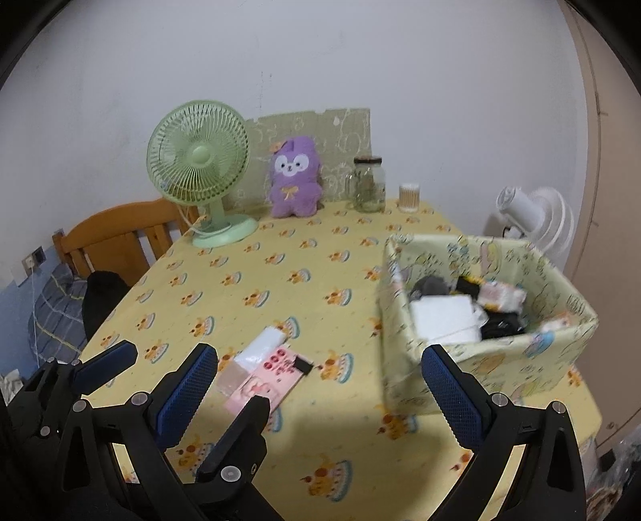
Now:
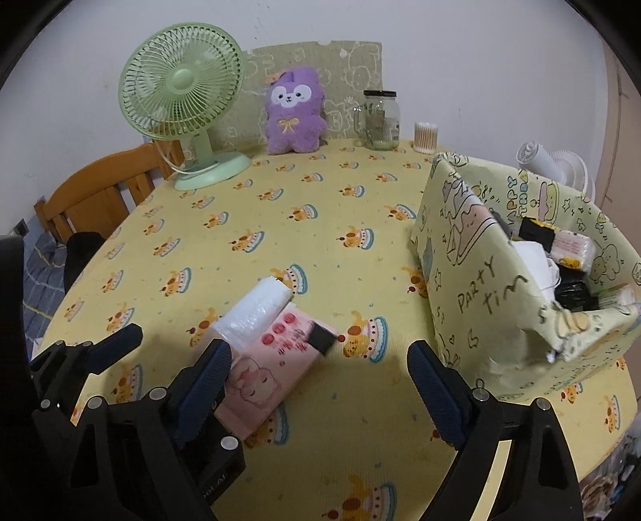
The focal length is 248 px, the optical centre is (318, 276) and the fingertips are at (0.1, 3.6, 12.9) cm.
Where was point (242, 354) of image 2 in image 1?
[252, 374]
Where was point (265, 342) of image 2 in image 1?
[266, 367]
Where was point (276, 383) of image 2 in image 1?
[275, 393]
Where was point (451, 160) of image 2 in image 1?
[399, 240]
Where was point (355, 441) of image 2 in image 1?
[325, 431]
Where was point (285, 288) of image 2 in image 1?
[282, 333]
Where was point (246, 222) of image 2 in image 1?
[255, 282]
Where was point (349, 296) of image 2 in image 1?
[328, 339]
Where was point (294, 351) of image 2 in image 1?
[286, 373]
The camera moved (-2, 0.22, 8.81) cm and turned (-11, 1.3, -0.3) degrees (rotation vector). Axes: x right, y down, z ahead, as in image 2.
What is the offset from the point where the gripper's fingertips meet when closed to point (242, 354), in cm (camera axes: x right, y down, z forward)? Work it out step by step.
In image 1: (252, 374)
Lens distortion: too large to triangulate
Depth ~ 14.5 cm
Right of the camera ~ -4.8 cm
Down from the camera ~ 4.9 cm
Offset = (right, down, depth) - fingertips = (-4.8, 4.9, 14.5) - (0.1, 3.6, 12.9) = (-4.9, 1.3, 1.6) cm
Is that point where the fingertips would close? maybe
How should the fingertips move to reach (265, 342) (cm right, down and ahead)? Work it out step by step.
In image 1: (266, 367)
Lens distortion: too large to triangulate
Depth ~ 15.2 cm
Right of the camera ~ -3.4 cm
Down from the camera ~ 4.2 cm
Offset = (right, down, depth) - fingertips = (-3.4, 4.2, 15.2) - (0.1, 3.6, 12.9) = (-3.5, 0.6, 2.3) cm
Is that point where the fingertips would close? no
